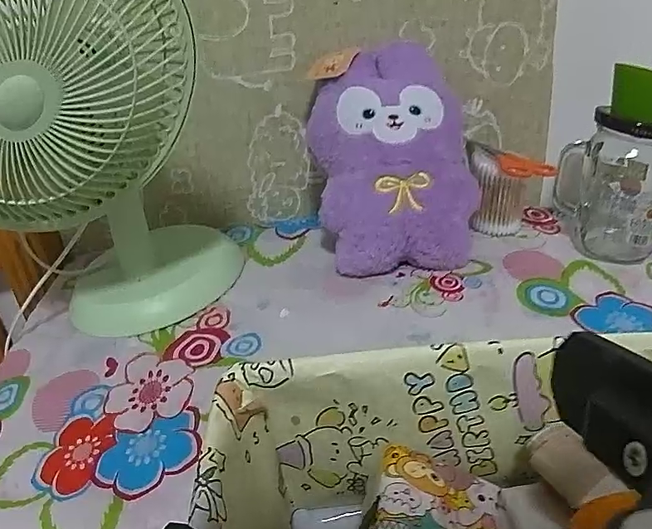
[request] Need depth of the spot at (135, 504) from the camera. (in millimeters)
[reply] 250 mm
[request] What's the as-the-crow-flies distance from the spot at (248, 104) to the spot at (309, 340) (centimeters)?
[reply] 26.9 cm
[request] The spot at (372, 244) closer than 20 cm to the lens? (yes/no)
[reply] no
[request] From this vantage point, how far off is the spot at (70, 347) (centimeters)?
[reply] 39.6 cm
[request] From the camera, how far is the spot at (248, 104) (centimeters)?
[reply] 50.2 cm
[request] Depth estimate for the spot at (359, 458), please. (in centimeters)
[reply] 20.3 cm
